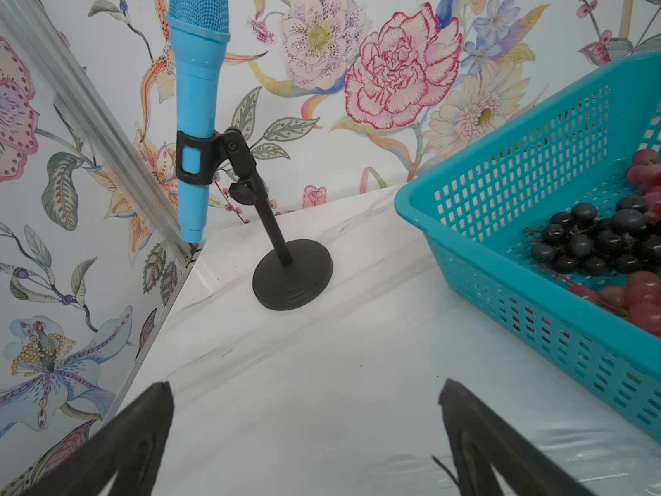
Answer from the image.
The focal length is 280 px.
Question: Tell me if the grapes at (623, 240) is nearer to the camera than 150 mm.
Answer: no

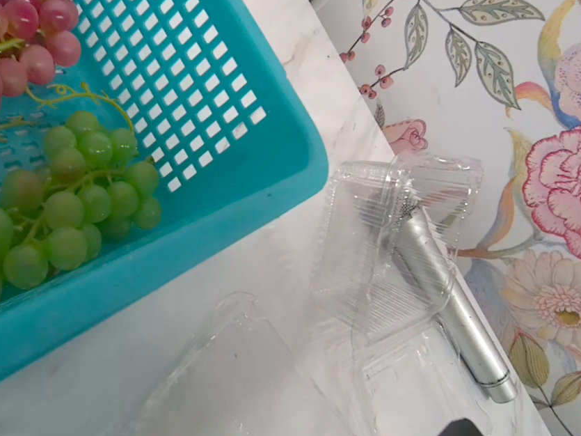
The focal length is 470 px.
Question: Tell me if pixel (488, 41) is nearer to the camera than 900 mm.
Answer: yes

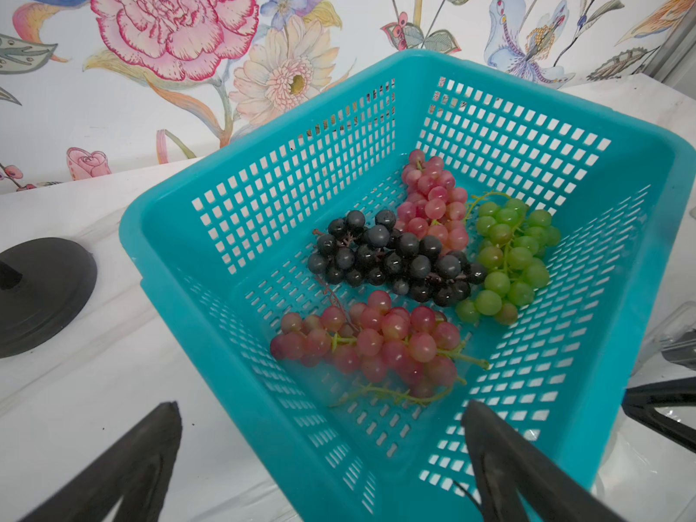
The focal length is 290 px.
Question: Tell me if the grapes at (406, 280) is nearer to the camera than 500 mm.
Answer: yes

